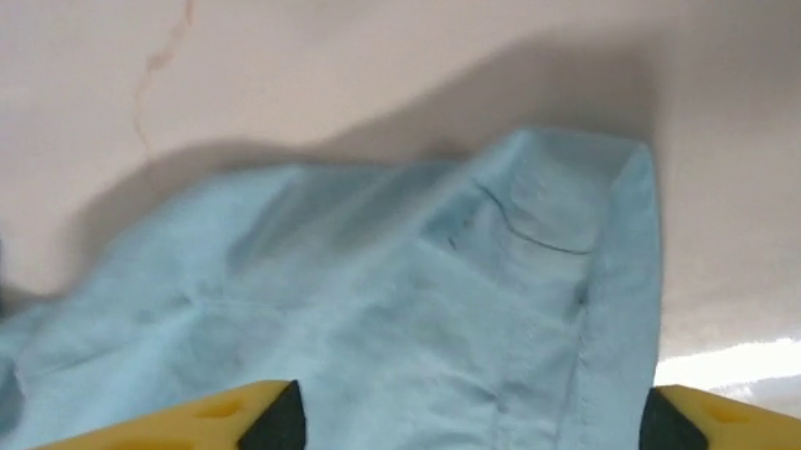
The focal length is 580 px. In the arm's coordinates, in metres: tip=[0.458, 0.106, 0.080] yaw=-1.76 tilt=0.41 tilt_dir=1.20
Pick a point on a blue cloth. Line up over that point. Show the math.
Blue cloth: pixel (459, 314)
Where the gripper would land: (573, 243)
Error right in the image ≈ -0.032 m
Error up in the image ≈ -0.031 m
Image right, in the arm's axes = (cos(yaw), sin(yaw)) = (cos(-1.76), sin(-1.76)) = (-0.188, -0.982)
Image up, in the arm's axes = (-sin(yaw), cos(yaw)) = (0.982, -0.188)
Move = error right · image right + error up · image up = -0.032 · (-0.188, -0.982) + (-0.031) · (0.982, -0.188) = (-0.024, 0.037) m
Target = tip + move = (0.458, 0.106) + (-0.024, 0.037) = (0.434, 0.143) m
Length of the move = √((-0.024)² + 0.037²) = 0.044 m
Lined up to begin with (within 0.02 m)? 0.044 ≥ 0.02, so no
